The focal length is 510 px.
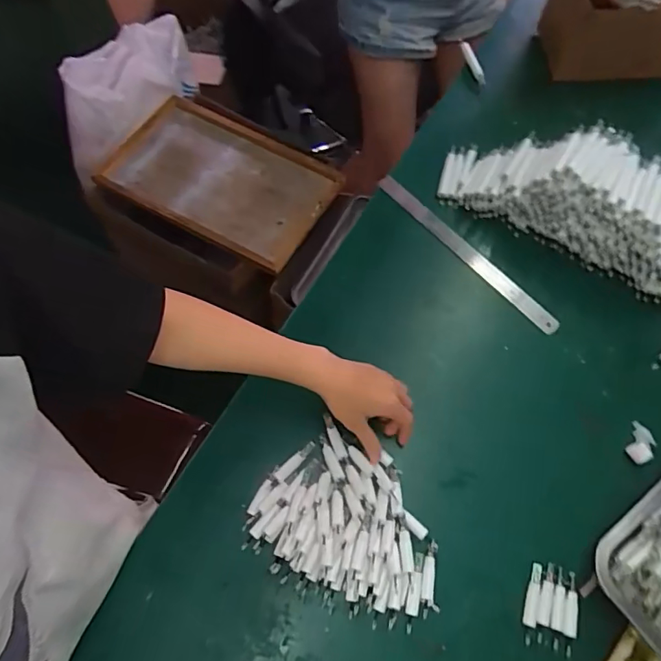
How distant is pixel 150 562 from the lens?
0.547 m

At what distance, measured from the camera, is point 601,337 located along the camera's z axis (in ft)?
2.209

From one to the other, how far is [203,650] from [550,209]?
2.189 feet

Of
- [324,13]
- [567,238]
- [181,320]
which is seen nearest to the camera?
[181,320]

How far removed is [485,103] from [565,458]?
606 millimetres

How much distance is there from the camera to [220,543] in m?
0.554

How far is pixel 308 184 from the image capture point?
1.161 metres

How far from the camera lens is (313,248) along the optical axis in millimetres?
1099

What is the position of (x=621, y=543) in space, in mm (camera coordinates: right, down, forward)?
(302, 221, 526)

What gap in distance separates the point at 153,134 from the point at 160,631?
1104 mm

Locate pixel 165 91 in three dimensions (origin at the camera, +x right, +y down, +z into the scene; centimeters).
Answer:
(-41.2, -59.8, 126.5)

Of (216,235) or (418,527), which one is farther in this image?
(216,235)

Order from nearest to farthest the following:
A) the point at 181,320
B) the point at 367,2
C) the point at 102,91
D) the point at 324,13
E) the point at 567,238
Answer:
the point at 181,320
the point at 567,238
the point at 367,2
the point at 102,91
the point at 324,13

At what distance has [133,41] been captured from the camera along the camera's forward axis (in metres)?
1.307

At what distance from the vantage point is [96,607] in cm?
52.0

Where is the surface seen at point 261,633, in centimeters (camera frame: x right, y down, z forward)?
(-7.1, 31.1, 52.0)

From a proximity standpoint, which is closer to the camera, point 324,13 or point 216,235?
point 216,235

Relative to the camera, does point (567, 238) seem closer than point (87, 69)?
Yes

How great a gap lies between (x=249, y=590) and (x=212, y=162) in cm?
96.7

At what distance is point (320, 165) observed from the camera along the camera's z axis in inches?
46.13

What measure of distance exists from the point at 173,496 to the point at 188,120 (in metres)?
0.995

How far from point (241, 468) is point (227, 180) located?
778 millimetres

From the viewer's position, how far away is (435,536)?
0.563m
